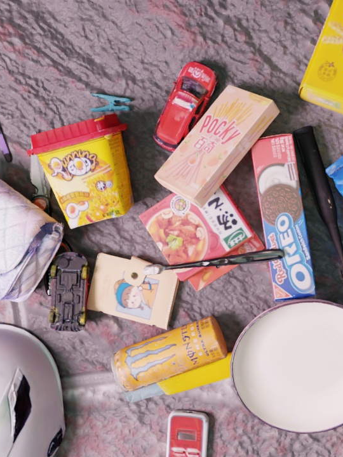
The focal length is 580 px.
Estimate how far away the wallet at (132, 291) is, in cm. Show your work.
Opposite edges: (92, 277), (174, 299)
Actual span ≈ 11.6 cm
Span in the image = √((174 - 92)² + (299 - 277)²) = 85 px
Depth = focal length · actual span / span in the image = 580 · 11.6 / 85 = 79.2 cm
